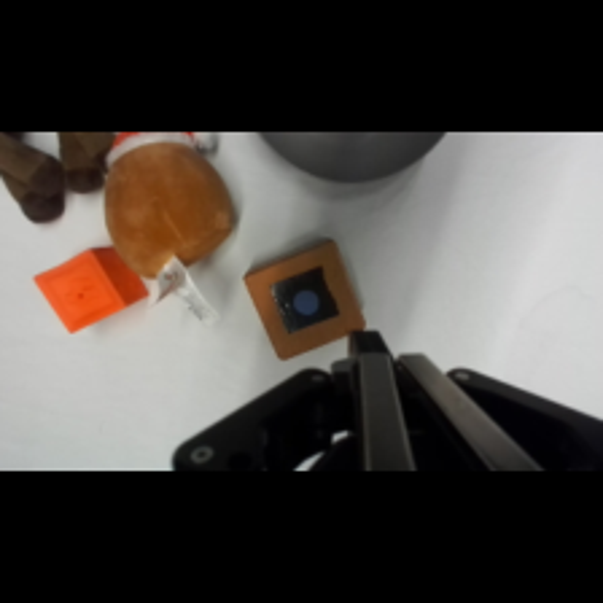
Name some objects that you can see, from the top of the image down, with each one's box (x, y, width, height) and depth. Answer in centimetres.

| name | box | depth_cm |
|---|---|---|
| dark brown object | [59, 132, 46, 62] | 28.5 |
| dark brown object | [0, 132, 65, 67] | 26.8 |
| brown plush toy | [0, 132, 113, 91] | 27.3 |
| dark gray bowl | [261, 132, 186, 51] | 29.4 |
| dark brown object | [3, 175, 62, 48] | 28.9 |
| brown square block | [245, 242, 121, 119] | 29.8 |
| dark brown object | [245, 242, 121, 119] | 29.0 |
| orange cube | [35, 248, 113, 86] | 27.8 |

